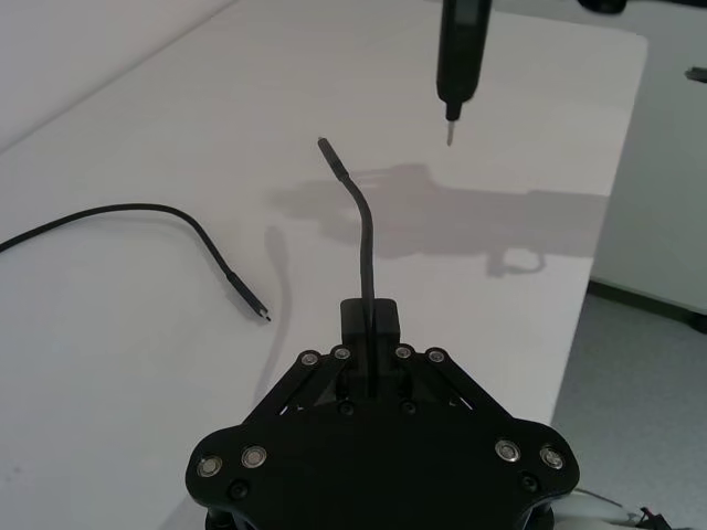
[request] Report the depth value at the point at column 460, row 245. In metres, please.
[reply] Roughly 0.322 m.
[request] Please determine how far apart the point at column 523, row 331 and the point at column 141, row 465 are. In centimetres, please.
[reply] About 22.8 cm, straight-line.
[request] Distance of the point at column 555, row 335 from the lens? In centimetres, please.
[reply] Estimated at 26.7 cm.
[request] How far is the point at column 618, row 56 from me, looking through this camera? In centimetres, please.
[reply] Looks like 52.2 cm.
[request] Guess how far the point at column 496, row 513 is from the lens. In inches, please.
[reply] I'd say 3.4 in.
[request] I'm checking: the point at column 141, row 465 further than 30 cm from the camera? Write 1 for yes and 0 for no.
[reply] 0
